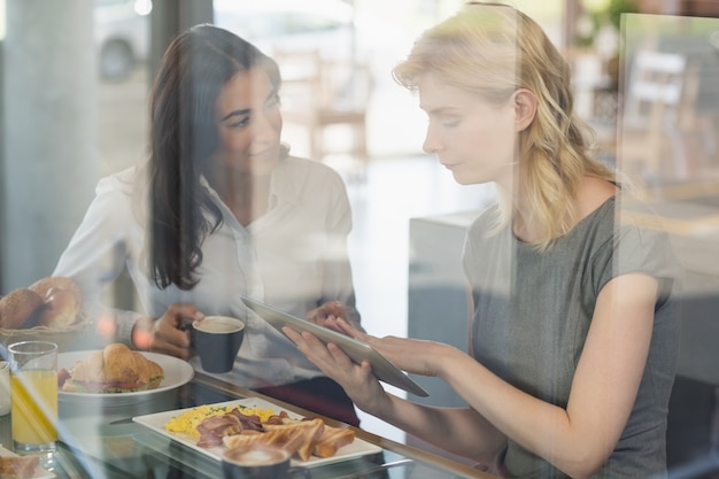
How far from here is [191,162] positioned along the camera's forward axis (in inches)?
64.2

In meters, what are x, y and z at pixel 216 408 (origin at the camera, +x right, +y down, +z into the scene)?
(-0.18, 0.21, 1.30)

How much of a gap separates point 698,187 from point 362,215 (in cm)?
45

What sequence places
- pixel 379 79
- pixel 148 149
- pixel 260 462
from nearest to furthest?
pixel 260 462
pixel 379 79
pixel 148 149

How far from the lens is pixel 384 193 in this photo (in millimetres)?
1349

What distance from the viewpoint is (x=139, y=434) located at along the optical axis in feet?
4.15

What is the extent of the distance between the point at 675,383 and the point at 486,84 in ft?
1.36

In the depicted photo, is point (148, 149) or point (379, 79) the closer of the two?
point (379, 79)

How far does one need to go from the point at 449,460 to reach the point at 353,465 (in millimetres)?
158

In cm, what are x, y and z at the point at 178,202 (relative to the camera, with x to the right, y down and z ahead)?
(-29, -6, 168)

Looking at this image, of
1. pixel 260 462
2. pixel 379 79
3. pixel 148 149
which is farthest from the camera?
pixel 148 149

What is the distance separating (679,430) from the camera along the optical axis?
4.07 ft

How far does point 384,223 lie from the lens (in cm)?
136

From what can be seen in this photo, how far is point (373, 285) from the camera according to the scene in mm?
1407

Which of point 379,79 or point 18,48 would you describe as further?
point 18,48

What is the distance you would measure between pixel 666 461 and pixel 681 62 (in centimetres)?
47

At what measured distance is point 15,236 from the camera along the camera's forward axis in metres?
1.87

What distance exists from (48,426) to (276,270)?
1.37 ft

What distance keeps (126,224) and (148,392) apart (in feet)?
1.41

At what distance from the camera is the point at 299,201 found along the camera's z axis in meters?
1.53

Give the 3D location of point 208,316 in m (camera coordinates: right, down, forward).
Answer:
(-0.24, 0.12, 1.64)

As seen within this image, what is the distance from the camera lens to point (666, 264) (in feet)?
3.86

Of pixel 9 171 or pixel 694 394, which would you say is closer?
pixel 694 394
